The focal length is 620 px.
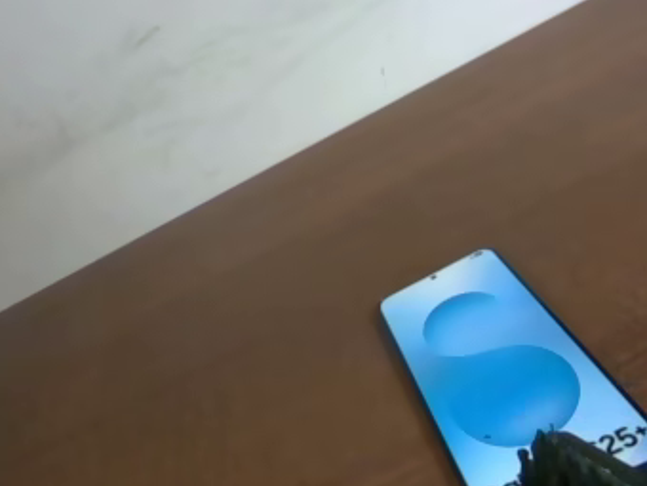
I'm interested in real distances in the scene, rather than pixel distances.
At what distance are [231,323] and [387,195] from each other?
0.155 m

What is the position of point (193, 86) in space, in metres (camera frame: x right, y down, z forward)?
(-0.124, -0.147, 0.574)

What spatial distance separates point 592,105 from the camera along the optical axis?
1.510ft

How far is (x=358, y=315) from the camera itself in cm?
38.6

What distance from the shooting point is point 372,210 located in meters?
0.476

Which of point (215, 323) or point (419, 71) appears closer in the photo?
point (215, 323)

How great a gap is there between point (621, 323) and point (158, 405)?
10.73 inches

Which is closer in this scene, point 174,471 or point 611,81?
point 174,471

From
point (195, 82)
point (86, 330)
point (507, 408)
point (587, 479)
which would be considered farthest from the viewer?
point (195, 82)

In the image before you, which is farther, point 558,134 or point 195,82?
point 195,82

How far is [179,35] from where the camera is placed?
1.802 ft

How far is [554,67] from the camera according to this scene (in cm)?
53.2

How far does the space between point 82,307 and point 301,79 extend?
0.300m

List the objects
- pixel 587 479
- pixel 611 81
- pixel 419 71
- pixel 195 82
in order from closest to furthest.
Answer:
pixel 587 479
pixel 611 81
pixel 195 82
pixel 419 71

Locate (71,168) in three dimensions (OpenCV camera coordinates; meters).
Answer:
(-0.250, -0.073, 0.586)

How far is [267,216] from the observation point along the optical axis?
21.53 inches

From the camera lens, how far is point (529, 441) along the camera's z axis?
0.264 metres

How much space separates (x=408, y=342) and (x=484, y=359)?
45 millimetres

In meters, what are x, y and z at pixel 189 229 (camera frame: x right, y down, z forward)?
(-0.133, -0.013, 0.596)

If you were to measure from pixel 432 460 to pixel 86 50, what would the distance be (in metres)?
0.456

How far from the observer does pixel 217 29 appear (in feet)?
1.818

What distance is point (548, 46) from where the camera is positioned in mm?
566

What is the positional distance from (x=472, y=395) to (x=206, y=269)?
283 millimetres
